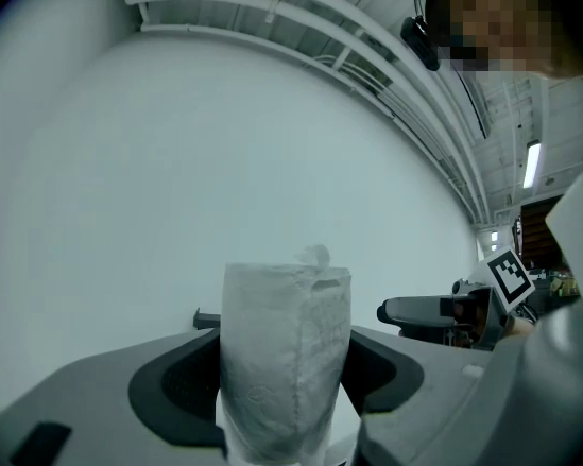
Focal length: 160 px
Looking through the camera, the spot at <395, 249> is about 0.782 m away.
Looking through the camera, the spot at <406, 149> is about 1.254 m away.
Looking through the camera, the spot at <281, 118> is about 0.638 m away.
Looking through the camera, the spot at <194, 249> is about 0.387 m away.
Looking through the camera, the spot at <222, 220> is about 0.438 m away.
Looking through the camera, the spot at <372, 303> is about 0.628 m away.
